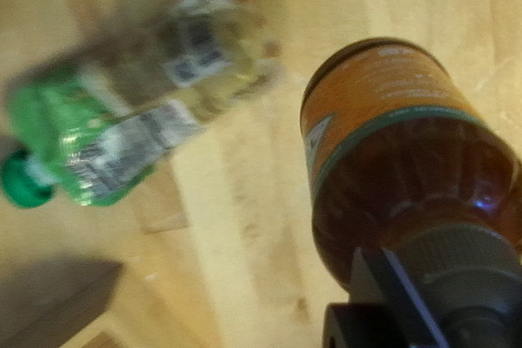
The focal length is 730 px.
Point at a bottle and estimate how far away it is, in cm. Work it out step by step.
Location: (105, 113)
Endpoints: (0, 181), (266, 33)
Apparent size = √((266 − 0)² + (181 − 33)²) = 304 px
True size ≈ 15.7 cm
Distance from the camera = focal length × true size / apparent size = 730 × 15.7 / 304 = 37.7 cm
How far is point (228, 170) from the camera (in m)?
0.398
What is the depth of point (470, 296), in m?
0.143
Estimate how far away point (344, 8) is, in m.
0.348
